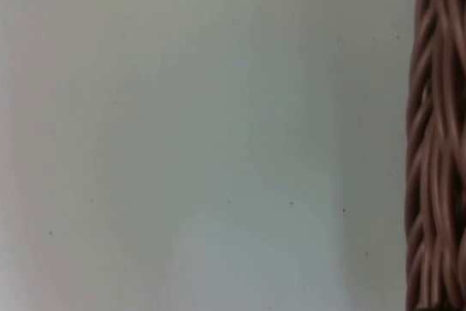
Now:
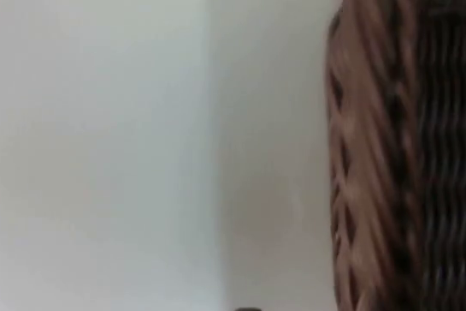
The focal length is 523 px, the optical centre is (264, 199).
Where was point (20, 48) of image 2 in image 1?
out of view
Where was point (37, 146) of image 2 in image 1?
out of view
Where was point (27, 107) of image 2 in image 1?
out of view
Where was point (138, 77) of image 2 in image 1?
out of view
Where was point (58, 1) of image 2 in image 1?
out of view
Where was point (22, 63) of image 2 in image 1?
out of view
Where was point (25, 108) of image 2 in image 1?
out of view
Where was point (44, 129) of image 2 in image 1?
out of view
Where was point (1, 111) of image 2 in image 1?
out of view
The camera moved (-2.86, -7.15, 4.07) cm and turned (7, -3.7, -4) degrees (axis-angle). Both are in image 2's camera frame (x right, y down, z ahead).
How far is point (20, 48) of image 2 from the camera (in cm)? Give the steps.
Same point in image 1: out of view, so can't triangulate
Estimated depth ≈ 17.4 cm
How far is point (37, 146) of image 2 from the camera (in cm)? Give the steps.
Same point in image 1: out of view, so can't triangulate
Estimated depth ≈ 17.6 cm
